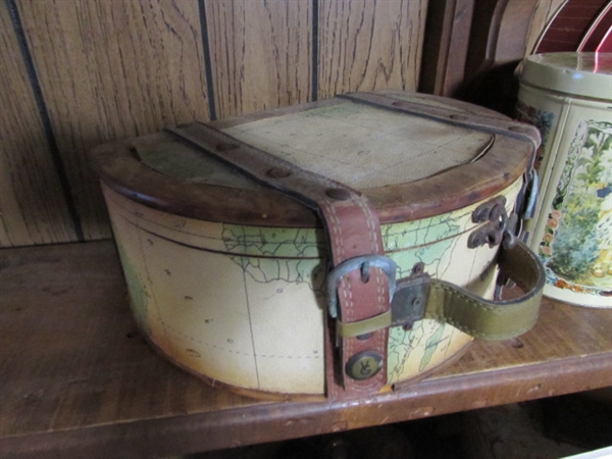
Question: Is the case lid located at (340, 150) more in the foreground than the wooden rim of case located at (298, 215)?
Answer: no

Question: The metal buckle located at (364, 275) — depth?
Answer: 33.4 cm

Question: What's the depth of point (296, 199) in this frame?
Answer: 34.0 cm

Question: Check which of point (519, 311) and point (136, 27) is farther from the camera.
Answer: point (136, 27)

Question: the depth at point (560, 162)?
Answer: 45.0 cm

